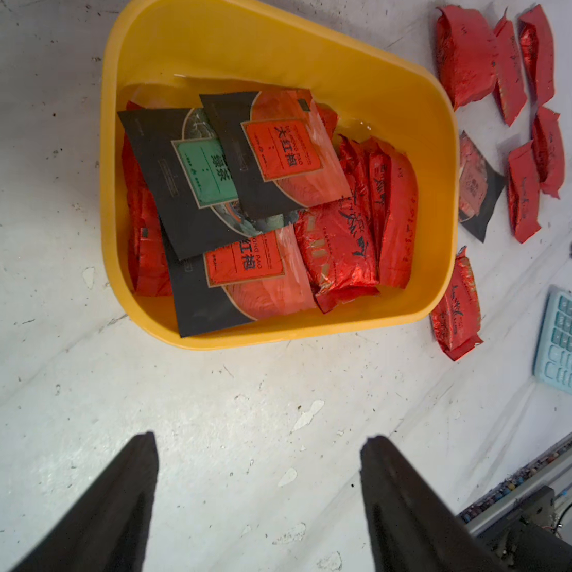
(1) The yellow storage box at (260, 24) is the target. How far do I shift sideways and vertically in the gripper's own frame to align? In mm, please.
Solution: Left 2 millimeters and up 109 millimeters.
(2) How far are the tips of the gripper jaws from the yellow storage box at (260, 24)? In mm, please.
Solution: Approx. 187 millimeters.
